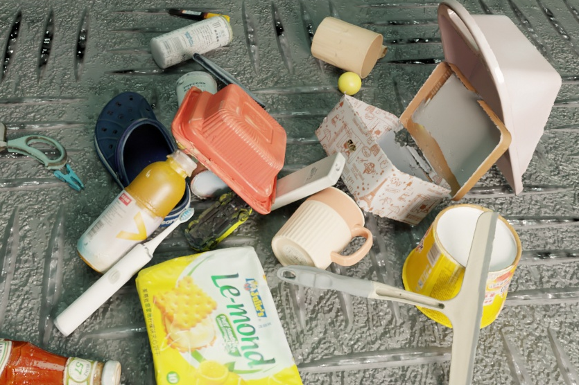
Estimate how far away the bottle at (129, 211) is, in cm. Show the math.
Edges: (189, 156), (88, 265)
Physical size across the view ~ 19.8 cm
Size in pixels = sqrt((189 - 88)**2 + (265 - 156)**2) = 149 px
Focal length ~ 640 px
Distance from the camera = focal length * physical size / size in pixels = 640 * 19.8 / 149 = 85.0 cm
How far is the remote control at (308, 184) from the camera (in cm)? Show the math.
Edges: (275, 195), (344, 164)
Physical size across the view ~ 10.8 cm
Size in pixels = sqrt((344 - 275)**2 + (195 - 164)**2) = 76 px
Distance from the camera = focal length * physical size / size in pixels = 640 * 10.8 / 76 = 90.9 cm
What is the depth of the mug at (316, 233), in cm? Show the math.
Edges: (271, 240), (372, 240)
Physical size across the view ~ 13.6 cm
Size in pixels = 372 - 271 = 101 px
Distance from the camera = focal length * physical size / size in pixels = 640 * 13.6 / 101 = 86.2 cm
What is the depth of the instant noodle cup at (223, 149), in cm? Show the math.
Edges: (179, 105), (276, 187)
Physical size across the view ~ 17.8 cm
Size in pixels = sqrt((276 - 179)**2 + (187 - 105)**2) = 127 px
Distance from the camera = focal length * physical size / size in pixels = 640 * 17.8 / 127 = 89.7 cm
